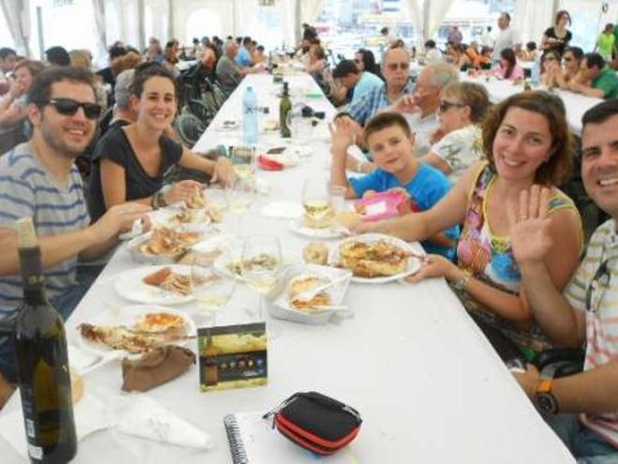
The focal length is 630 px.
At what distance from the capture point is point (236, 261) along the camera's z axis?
6.09ft

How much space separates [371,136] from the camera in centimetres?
293

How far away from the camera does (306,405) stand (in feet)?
3.68

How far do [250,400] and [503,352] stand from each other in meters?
1.17

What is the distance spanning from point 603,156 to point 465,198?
719 mm

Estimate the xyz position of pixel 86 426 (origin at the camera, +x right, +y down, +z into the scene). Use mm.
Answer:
(-404, 353, 1129)

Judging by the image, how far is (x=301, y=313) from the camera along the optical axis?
159 cm

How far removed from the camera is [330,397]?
119cm

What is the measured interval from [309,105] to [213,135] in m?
1.70

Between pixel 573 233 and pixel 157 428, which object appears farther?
pixel 573 233

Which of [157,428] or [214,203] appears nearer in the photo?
[157,428]

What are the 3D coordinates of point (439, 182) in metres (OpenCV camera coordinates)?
(0.59, -0.22, 2.89)

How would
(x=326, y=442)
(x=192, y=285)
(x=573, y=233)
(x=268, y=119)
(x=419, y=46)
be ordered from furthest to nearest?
1. (x=419, y=46)
2. (x=268, y=119)
3. (x=573, y=233)
4. (x=192, y=285)
5. (x=326, y=442)

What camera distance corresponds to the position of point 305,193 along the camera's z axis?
248 centimetres

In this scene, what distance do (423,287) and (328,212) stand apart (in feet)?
2.07

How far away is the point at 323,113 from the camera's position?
5362mm

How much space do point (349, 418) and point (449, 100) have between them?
292 cm

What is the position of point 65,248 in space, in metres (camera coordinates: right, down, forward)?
(-0.79, 0.05, 2.00)

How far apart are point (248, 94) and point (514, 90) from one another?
15.8 feet

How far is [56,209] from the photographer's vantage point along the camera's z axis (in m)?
2.15

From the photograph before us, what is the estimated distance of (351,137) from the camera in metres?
3.21

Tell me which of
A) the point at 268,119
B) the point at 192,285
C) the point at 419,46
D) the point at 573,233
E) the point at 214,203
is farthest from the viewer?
the point at 419,46

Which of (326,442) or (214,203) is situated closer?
(326,442)
